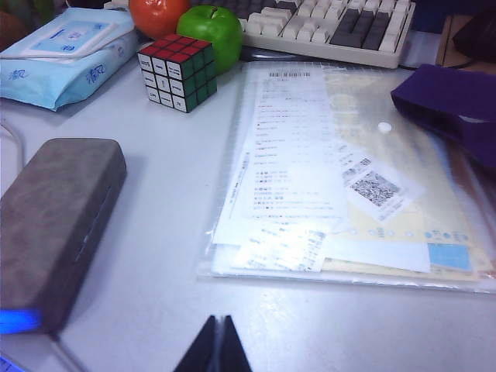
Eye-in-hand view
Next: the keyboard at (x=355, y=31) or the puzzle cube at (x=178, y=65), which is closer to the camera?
Should be the puzzle cube.
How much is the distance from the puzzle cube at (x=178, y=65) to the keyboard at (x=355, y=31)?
Estimated: 226 mm.
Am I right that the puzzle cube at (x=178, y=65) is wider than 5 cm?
Yes
